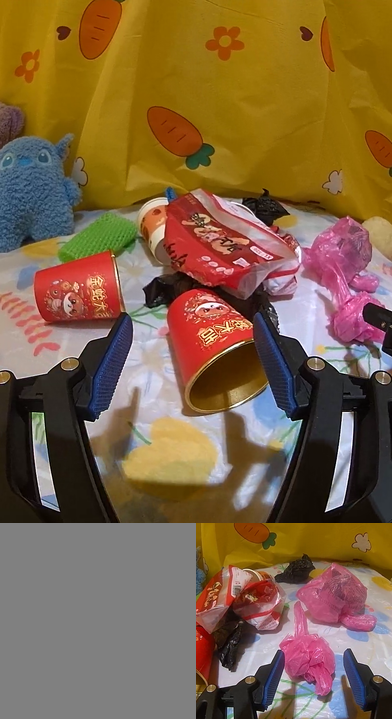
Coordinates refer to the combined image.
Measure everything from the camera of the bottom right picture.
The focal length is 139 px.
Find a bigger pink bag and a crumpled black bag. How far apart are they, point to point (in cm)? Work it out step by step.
Bigger pink bag: pixel (334, 593), depth ≈ 19.4 cm
Crumpled black bag: pixel (296, 570), depth ≈ 33.8 cm
Gap in the image plane ≈ 11.6 cm
Depth gap = 33.8 − 19.4 = 14.4 cm
Distance = √(gap in the image plane² + depth gap²) = √(11.6² + 14.4²) = 18.5 cm
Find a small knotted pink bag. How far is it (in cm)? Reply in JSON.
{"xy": [308, 659], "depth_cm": 13.6}
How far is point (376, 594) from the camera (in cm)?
29.8
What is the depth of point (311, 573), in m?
0.396
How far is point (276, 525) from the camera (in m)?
0.363
